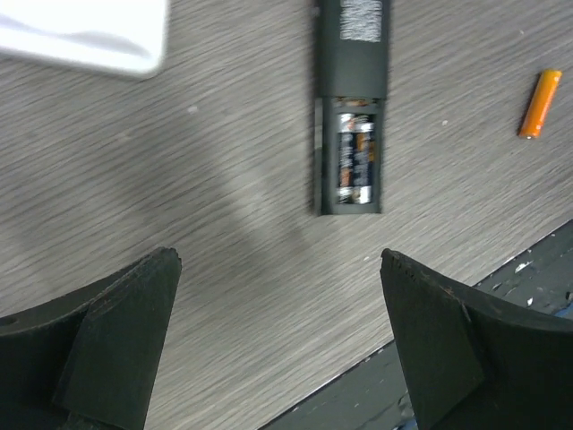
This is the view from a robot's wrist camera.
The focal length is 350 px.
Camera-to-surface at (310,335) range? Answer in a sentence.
From the viewpoint of this photo, the surface at (310,335) is 7.9 in away.

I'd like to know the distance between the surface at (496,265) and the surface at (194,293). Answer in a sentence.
The real-world distance between the surface at (496,265) and the surface at (194,293) is approximately 7.7 in.

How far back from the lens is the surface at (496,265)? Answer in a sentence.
The range from the camera to the surface at (496,265) is 9.2 in.

